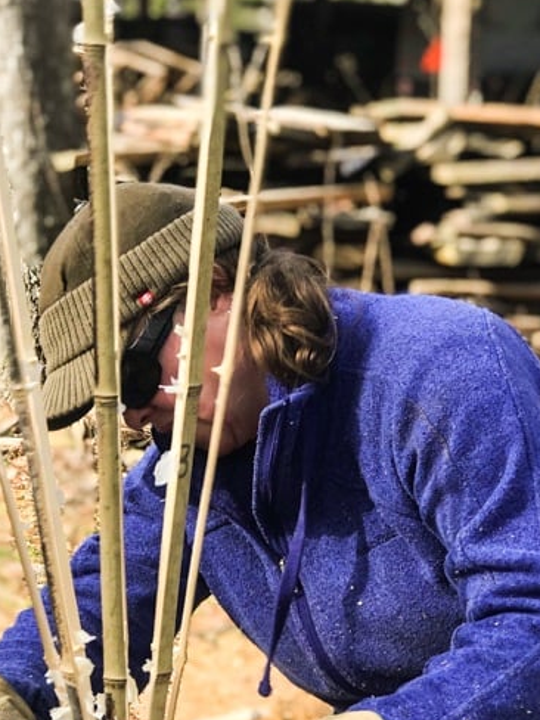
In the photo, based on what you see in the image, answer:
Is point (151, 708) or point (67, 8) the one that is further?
point (67, 8)

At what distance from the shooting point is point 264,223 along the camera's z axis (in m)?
7.79

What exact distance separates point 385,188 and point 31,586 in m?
6.28

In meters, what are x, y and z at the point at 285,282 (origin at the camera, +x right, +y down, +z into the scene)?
(0.02, -0.10, 1.97)

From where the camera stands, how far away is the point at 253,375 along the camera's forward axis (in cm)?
205

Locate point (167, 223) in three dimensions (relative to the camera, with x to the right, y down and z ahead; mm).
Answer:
(-125, -167, 1905)

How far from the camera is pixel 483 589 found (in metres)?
1.83

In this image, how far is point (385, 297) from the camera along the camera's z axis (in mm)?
2148

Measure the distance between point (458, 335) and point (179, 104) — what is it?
784cm

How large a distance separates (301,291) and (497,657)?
0.51m

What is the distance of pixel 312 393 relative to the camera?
200 centimetres

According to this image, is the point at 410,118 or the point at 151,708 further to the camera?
the point at 410,118

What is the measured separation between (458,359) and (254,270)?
29 cm

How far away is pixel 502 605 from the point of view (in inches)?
70.9

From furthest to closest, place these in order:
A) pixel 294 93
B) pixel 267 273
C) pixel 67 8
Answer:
pixel 294 93
pixel 67 8
pixel 267 273

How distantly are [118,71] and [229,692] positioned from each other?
12.6 meters

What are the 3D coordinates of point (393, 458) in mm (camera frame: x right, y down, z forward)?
(156, 124, 1978)

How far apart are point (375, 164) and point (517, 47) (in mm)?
11777

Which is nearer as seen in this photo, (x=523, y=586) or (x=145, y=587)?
(x=523, y=586)

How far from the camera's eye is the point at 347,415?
2.01 m

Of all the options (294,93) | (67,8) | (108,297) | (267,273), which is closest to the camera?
(108,297)

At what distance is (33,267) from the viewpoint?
2279mm

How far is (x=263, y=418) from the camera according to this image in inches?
78.3
